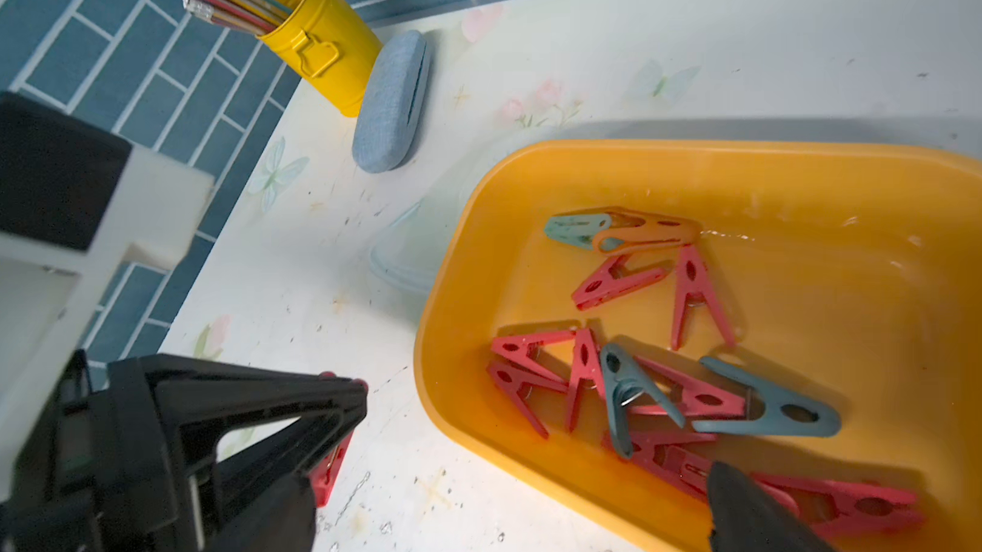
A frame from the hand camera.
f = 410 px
[request] A point further along the ray from the red peg seen at (511, 379) past the red clothespin seen at (693, 285) lies on which side of the red clothespin seen at (693, 285), right or left?
[reply] Right.
[request] In a horizontally mirrored copy of this shot, the red clothespin seen at (693, 285) sits on which side of the red peg seen at (511, 379), right or left?
[reply] Left.
